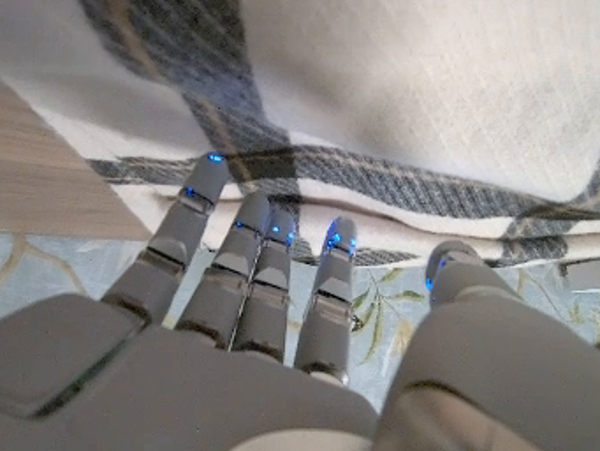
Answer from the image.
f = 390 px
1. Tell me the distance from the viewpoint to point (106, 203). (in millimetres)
301 millimeters.
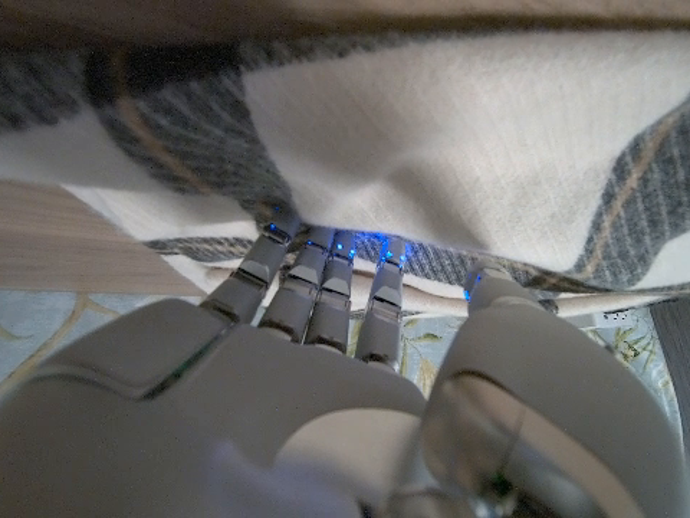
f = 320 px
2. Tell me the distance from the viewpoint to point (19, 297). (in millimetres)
329 millimeters.
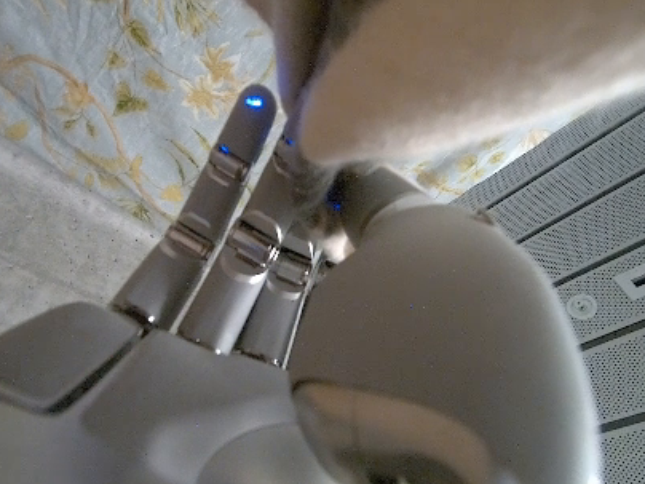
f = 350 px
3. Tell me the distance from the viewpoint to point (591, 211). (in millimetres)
1289 millimeters.
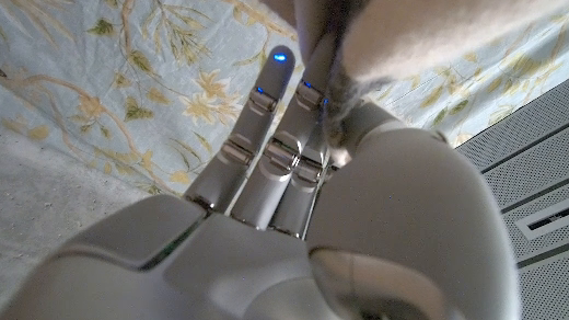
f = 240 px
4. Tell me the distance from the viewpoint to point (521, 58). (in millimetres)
415 millimeters.
